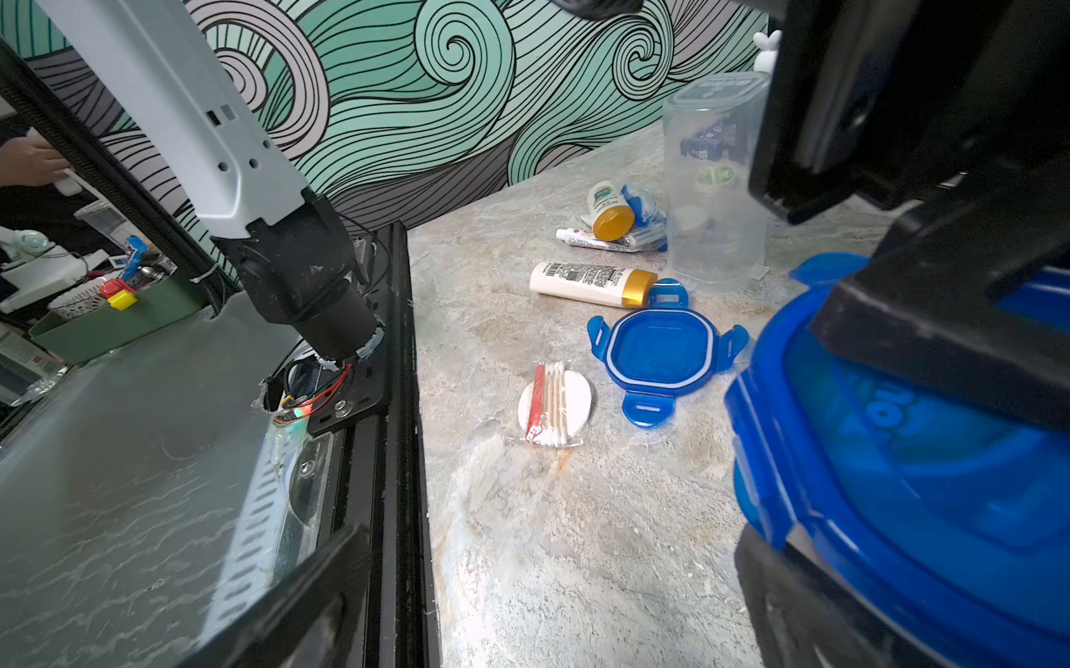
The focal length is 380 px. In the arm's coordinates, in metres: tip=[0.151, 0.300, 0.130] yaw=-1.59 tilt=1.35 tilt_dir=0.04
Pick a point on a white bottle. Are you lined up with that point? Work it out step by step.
White bottle: at (592, 282)
Going straight down, the gripper lands at: (611, 667)
Error right in the picture ≈ 0.018 m, after correcting for the viewing angle (in raw pixels, the point is left of the landing spot)
Error up in the picture ≈ 0.248 m
Picture right, in the arm's axes = (cos(yaw), sin(yaw)) = (cos(-1.59), sin(-1.59)) = (-0.019, -1.000)
Picture up, in the arm's axes = (-sin(yaw), cos(yaw)) = (1.000, -0.019)
Move = error right × picture right + error up × picture up = 0.018 × (-0.019, -1.000) + 0.248 × (1.000, -0.019) = (0.248, -0.023) m
Goal = tip + move = (0.151, 0.300) + (0.248, -0.023) = (0.399, 0.277) m
Distance to move = √(0.248² + (-0.023)²) = 0.249 m
Lined up (within 0.02 m)? 0.249 ≥ 0.02, so no
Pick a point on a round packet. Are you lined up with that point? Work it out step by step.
Round packet: at (553, 404)
Going straight down, the gripper lands at: (611, 667)
Error right in the picture ≈ -0.025 m
Error up in the picture ≈ 0.144 m
Picture right, in the arm's axes = (cos(yaw), sin(yaw)) = (cos(-1.59), sin(-1.59)) = (-0.019, -1.000)
Picture up, in the arm's axes = (-sin(yaw), cos(yaw)) = (1.000, -0.019)
Move = error right × picture right + error up × picture up = -0.025 × (-0.019, -1.000) + 0.144 × (1.000, -0.019) = (0.144, 0.022) m
Goal = tip + move = (0.151, 0.300) + (0.144, 0.022) = (0.295, 0.322) m
Distance to move = √(0.144² + 0.022²) = 0.146 m
Lined up (within 0.02 m)? 0.146 ≥ 0.02, so no
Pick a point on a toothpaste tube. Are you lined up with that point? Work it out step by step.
Toothpaste tube: at (579, 237)
Going straight down, the gripper lands at: (611, 667)
Error right in the picture ≈ 0.011 m, after correcting for the viewing angle (in raw pixels, the point is left of the landing spot)
Error up in the picture ≈ 0.346 m
Picture right, in the arm's axes = (cos(yaw), sin(yaw)) = (cos(-1.59), sin(-1.59)) = (-0.019, -1.000)
Picture up, in the arm's axes = (-sin(yaw), cos(yaw)) = (1.000, -0.019)
Move = error right × picture right + error up × picture up = 0.011 × (-0.019, -1.000) + 0.346 × (1.000, -0.019) = (0.346, -0.018) m
Goal = tip + move = (0.151, 0.300) + (0.346, -0.018) = (0.497, 0.282) m
Distance to move = √(0.346² + (-0.018)²) = 0.346 m
Lined up (within 0.02 m)? 0.346 ≥ 0.02, so no
